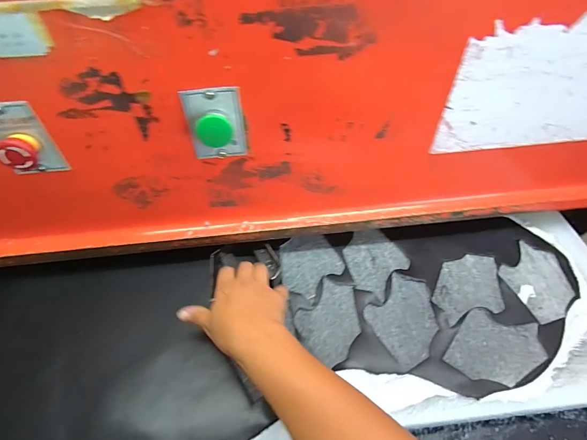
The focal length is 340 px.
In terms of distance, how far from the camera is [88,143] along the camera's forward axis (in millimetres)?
389

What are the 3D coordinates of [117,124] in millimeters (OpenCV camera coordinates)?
(-196, -106, 377)

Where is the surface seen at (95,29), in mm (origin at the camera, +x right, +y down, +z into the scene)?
(-175, -169, 300)

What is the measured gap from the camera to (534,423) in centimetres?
43.6

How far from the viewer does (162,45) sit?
0.319 meters

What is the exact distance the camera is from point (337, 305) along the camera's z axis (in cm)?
50.3

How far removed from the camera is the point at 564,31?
1.166 feet

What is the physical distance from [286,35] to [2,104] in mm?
294

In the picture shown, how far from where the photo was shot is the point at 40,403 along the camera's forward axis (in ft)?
1.381

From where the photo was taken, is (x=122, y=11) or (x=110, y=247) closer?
(x=122, y=11)

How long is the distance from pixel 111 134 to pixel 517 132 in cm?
51.1

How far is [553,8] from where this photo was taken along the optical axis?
13.20 inches

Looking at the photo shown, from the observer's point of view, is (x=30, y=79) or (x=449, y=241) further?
(x=449, y=241)

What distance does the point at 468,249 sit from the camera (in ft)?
1.857

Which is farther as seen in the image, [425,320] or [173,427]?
[425,320]

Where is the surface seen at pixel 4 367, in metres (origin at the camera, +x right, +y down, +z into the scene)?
(-0.380, 0.194, 0.445)

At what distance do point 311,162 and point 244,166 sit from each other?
88 mm

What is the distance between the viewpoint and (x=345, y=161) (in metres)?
0.455

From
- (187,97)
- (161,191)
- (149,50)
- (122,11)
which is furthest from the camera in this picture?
(161,191)

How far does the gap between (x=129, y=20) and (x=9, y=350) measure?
0.451m

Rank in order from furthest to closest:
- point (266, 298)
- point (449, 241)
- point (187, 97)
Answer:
point (449, 241) > point (266, 298) > point (187, 97)

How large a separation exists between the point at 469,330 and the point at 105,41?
555 millimetres

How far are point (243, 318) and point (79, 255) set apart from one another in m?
0.290
